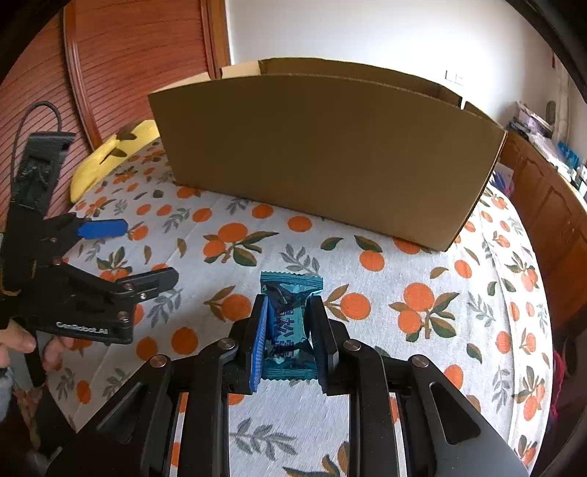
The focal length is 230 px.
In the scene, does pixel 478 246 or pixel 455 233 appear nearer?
pixel 455 233

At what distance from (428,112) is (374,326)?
0.456 ft

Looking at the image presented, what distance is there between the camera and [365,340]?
12.8 cm

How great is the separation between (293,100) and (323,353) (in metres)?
0.14

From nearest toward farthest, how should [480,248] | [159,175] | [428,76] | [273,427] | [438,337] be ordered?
1. [273,427]
2. [438,337]
3. [480,248]
4. [159,175]
5. [428,76]

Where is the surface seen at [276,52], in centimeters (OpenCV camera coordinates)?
(-9.9, -163.3, 142.5)

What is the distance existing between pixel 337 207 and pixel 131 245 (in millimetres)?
202

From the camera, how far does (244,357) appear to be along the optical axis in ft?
0.23

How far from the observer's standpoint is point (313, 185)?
0.18 m

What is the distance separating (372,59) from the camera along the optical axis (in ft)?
4.05

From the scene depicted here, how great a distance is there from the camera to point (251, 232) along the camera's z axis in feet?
0.64

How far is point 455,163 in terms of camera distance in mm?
110

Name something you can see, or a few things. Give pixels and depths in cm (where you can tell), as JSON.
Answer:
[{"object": "red-brown wooden panel", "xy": [121, 66]}, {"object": "large open cardboard box", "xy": [323, 154], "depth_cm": 15.1}, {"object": "orange-print tablecloth", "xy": [422, 330], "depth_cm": 12.7}, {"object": "wooden cabinet", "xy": [550, 206]}, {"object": "teal foil snack packet", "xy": [290, 327], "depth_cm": 10.3}]

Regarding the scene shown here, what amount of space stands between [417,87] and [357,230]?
0.842 ft

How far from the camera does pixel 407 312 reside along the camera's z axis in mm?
138

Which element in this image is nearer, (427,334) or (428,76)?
(427,334)

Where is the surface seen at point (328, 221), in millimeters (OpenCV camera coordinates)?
(37, -19, 199)

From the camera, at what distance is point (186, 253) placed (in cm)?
18.1
